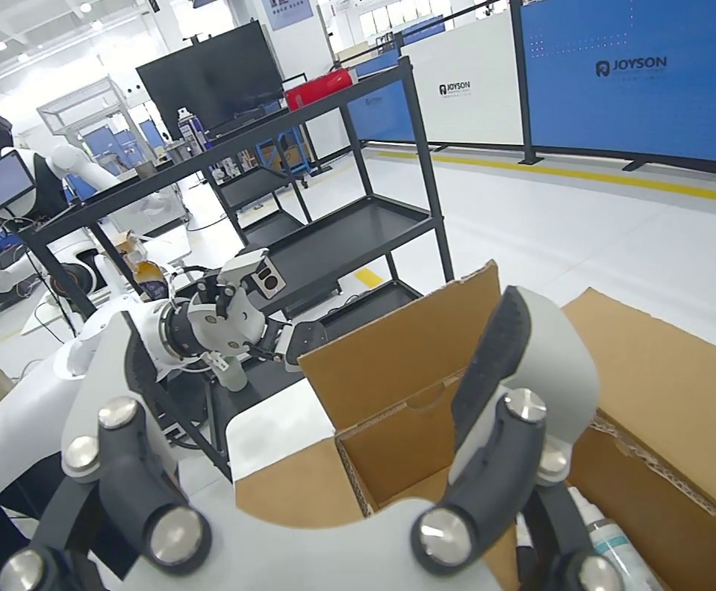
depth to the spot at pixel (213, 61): 2847 millimeters.
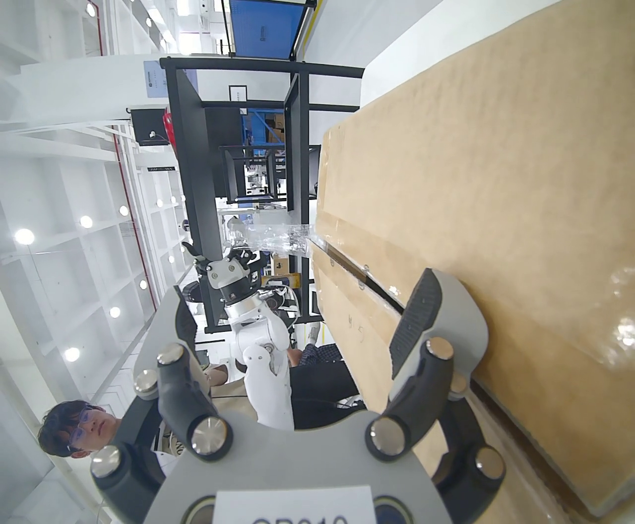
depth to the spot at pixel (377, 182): 155 millimeters.
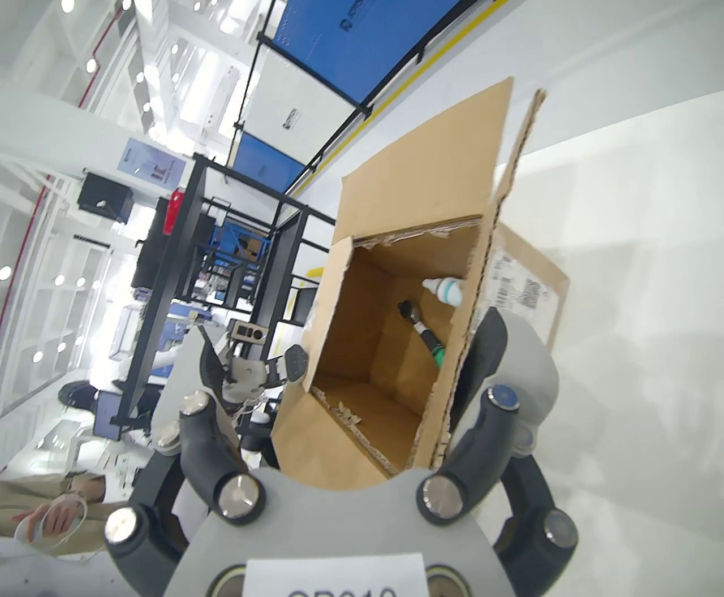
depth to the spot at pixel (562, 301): 288 millimeters.
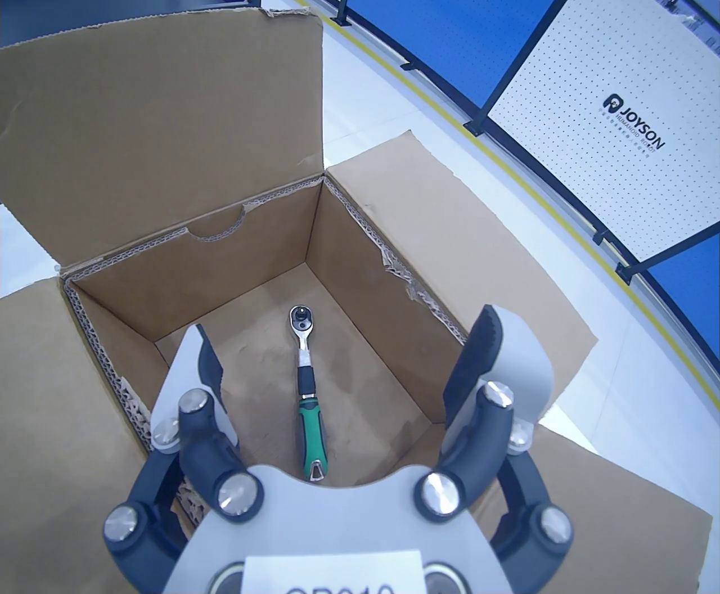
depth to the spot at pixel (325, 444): 303 millimeters.
